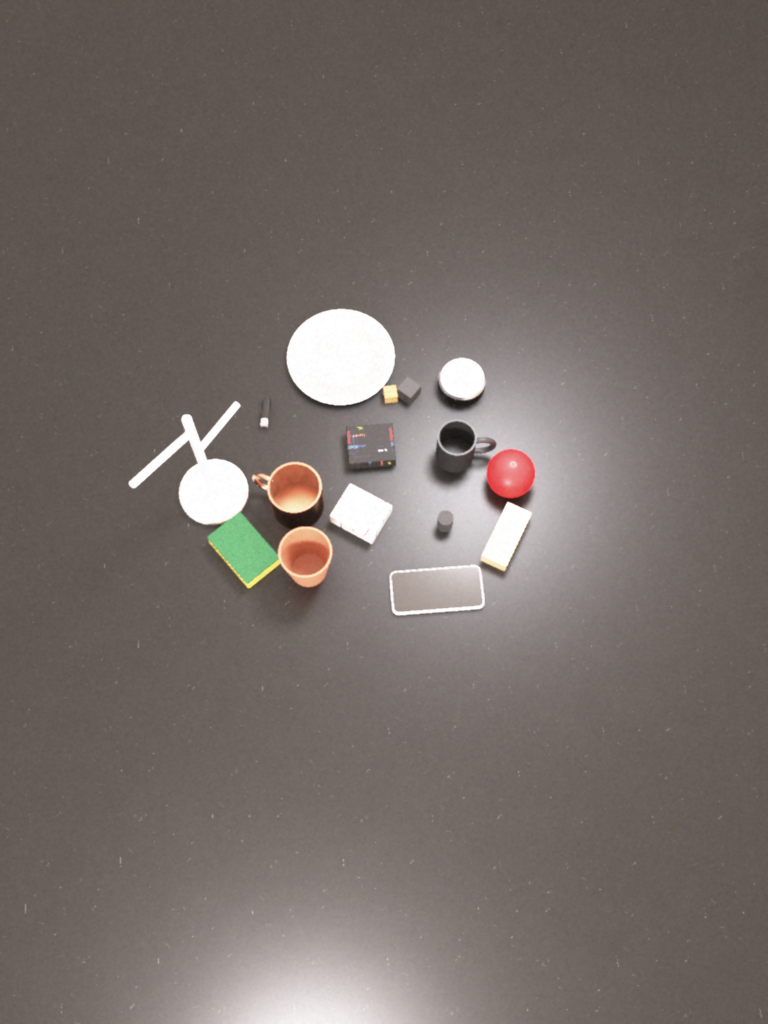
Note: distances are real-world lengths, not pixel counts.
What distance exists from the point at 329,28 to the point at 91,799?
159.6 centimetres

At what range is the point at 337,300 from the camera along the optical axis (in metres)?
2.12

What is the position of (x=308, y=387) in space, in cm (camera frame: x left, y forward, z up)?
(13.6, 203.7, 22.4)

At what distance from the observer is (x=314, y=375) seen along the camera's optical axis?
6.738 feet

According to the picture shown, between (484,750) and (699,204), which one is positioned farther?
(699,204)

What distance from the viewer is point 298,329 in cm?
207.7

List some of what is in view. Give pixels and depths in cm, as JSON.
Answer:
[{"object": "block", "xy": [409, 391], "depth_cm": 201.5}, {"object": "plug", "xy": [265, 412], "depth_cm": 201.9}]

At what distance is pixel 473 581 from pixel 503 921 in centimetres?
54.1

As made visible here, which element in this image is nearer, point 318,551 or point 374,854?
point 374,854

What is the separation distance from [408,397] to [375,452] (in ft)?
0.40

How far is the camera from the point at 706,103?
89.67 inches

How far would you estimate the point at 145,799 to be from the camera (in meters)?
1.79

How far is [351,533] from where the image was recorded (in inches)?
76.87

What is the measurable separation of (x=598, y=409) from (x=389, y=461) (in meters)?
0.39

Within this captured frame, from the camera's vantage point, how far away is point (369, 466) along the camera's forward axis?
6.525 ft

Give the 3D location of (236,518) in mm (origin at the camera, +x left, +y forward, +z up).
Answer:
(252, 1932, -11)

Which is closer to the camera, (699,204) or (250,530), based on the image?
(250,530)

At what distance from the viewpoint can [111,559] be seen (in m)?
1.94
